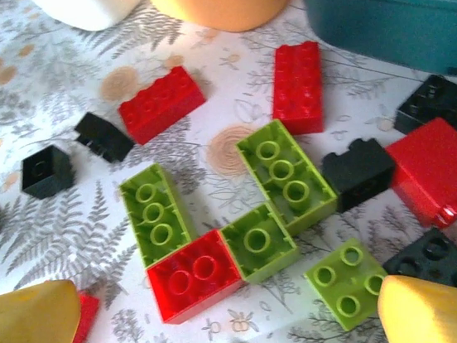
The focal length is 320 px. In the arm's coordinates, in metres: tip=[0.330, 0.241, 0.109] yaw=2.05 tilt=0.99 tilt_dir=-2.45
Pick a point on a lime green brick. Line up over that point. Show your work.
Lime green brick: pixel (348, 277)
Where the gripper would land: (282, 321)
Gap right in the image ≈ 0.036 m
Gap up in the image ≈ 0.016 m
Image right, in the arm's axes = (cos(yaw), sin(yaw)) = (cos(2.05), sin(2.05)) = (-0.461, 0.887)
Image up, in the arm's axes = (-sin(yaw), cos(yaw)) = (-0.887, -0.461)
Move = gap right * image right + gap up * image up = 0.036 * (-0.461, 0.887) + 0.016 * (-0.887, -0.461) = (-0.031, 0.025) m
Target = tip + move = (0.330, 0.241) + (-0.031, 0.025) = (0.299, 0.266) m
Distance to move = sqrt((-0.031)^2 + 0.025^2) = 0.040 m
Already lined up (within 0.02 m)? 0.040 >= 0.02, so no
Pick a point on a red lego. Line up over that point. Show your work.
Red lego: pixel (159, 105)
Where the gripper would land: (282, 321)
Gap right in the image ≈ -0.073 m
Gap up in the image ≈ 0.151 m
Image right, in the arm's axes = (cos(yaw), sin(yaw)) = (cos(2.05), sin(2.05)) = (-0.461, 0.887)
Image up, in the arm's axes = (-sin(yaw), cos(yaw)) = (-0.887, -0.461)
Move = gap right * image right + gap up * image up = -0.073 * (-0.461, 0.887) + 0.151 * (-0.887, -0.461) = (-0.100, -0.134) m
Target = tip + move = (0.330, 0.241) + (-0.100, -0.134) = (0.230, 0.107) m
Distance to move = sqrt((-0.100)^2 + (-0.134)^2) = 0.167 m
Already lined up (within 0.02 m)? 0.167 >= 0.02, so no
